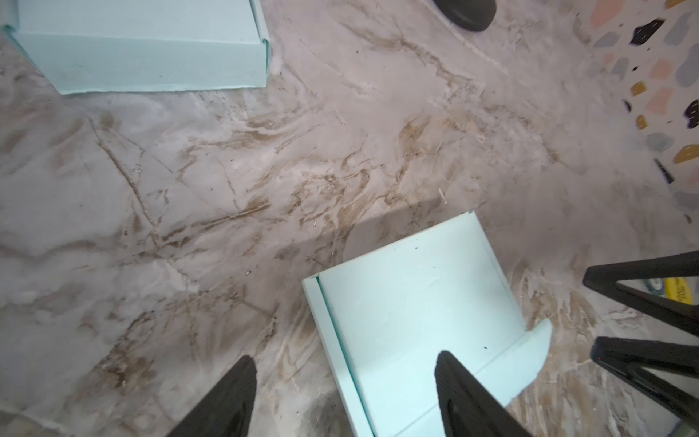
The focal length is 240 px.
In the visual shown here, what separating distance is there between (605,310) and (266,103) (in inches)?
17.47

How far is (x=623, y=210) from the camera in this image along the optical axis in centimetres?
36.5

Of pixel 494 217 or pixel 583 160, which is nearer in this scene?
pixel 494 217

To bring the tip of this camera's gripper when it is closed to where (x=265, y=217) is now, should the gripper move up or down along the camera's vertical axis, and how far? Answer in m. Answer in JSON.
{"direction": "up", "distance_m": 0.059}

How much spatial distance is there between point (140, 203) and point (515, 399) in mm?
354

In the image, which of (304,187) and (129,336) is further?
(304,187)

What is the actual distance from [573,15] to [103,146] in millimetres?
779

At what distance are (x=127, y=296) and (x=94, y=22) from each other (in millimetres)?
168

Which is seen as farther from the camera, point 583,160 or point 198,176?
point 583,160

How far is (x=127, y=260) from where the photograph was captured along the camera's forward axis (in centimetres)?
16.7

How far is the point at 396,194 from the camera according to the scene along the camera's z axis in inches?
9.75

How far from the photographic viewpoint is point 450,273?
0.624 feet

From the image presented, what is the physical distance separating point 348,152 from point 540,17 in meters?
0.494

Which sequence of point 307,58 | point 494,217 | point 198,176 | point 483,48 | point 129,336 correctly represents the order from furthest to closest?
1. point 483,48
2. point 494,217
3. point 307,58
4. point 198,176
5. point 129,336

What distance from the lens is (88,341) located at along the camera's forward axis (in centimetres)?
15.0

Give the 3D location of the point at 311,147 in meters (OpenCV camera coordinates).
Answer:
(-0.032, -0.072, 0.232)

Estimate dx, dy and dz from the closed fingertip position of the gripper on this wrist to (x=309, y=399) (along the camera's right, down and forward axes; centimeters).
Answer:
(-2.5, 6.4, 8.5)

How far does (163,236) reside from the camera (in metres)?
0.177

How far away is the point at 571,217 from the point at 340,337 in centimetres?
35.4

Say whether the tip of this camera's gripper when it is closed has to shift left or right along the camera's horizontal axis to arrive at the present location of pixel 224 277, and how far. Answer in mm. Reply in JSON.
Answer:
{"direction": "left", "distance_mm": 88}

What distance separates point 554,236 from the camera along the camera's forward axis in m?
0.304

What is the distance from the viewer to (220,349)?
0.170 m

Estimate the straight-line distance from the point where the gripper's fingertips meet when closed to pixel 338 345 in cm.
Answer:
6.1

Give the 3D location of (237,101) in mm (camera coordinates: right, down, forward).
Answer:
(-97, -107, 221)

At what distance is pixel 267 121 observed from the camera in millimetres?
225

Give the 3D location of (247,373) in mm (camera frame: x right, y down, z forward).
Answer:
(-34, 47, 86)

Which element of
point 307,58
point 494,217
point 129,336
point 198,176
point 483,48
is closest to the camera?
point 129,336
